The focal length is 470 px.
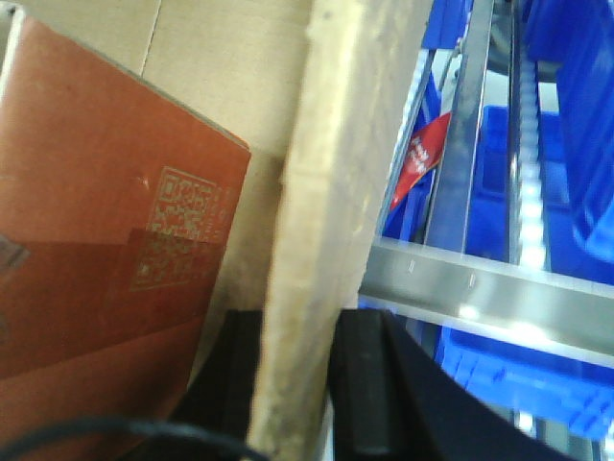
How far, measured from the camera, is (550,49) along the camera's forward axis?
2.447 feet

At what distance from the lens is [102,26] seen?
0.302m

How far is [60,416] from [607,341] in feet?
1.397

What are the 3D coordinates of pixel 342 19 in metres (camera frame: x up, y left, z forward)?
(0.028, -0.005, 0.069)

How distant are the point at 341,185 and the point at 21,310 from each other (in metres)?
0.087

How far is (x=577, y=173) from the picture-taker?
0.494 meters

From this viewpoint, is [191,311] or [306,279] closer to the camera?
[306,279]

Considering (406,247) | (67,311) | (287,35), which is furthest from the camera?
(406,247)

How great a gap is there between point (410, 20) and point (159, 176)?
94 millimetres

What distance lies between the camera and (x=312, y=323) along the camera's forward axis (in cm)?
8.1

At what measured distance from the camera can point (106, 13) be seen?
30.2 centimetres

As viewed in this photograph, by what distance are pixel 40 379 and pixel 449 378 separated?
108 mm

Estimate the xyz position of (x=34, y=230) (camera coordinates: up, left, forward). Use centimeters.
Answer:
(-0.4, 6.4, 11.2)

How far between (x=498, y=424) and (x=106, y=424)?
0.157 metres

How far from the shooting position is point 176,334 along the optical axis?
0.698ft

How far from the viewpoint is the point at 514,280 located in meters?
0.423

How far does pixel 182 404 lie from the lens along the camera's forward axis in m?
0.083

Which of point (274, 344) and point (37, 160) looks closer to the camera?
point (274, 344)

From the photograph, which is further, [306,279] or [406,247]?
[406,247]

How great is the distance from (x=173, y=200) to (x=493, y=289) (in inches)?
13.39

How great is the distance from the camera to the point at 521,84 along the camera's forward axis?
29.03 inches

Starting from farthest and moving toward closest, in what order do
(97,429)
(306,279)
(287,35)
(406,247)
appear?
1. (406,247)
2. (287,35)
3. (97,429)
4. (306,279)

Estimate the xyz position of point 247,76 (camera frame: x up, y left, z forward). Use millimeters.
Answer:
(80, 34, 277)
